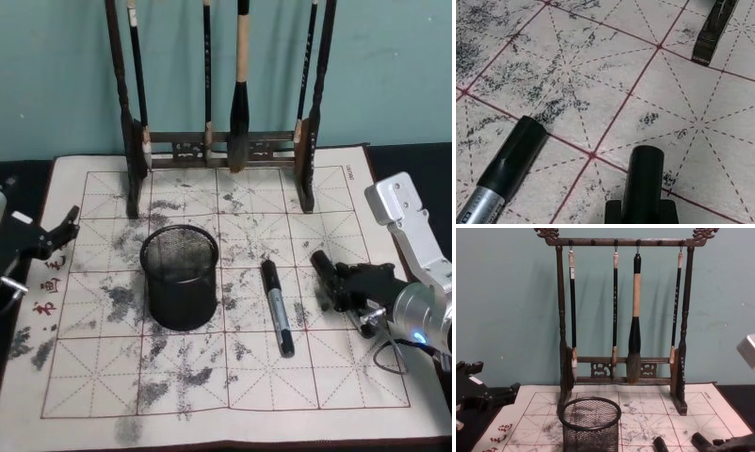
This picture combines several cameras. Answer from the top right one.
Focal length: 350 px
the depth at point column 507, row 189?
19.1 cm
Point column 507, row 189 and point column 602, row 55: distance?
11.6 cm
Give the depth of point column 517, row 60 relative to the camera.
25.6 cm
So how far away from us is point column 682, row 81 in this picture?
24.0 cm
Now determine: point column 602, row 55 or point column 463, row 155, which is farther from the camera?
point column 602, row 55
Range to point column 650, row 56?
25.4 cm
How far off is point column 464, row 83 from whoever took this picture?
24.6 cm
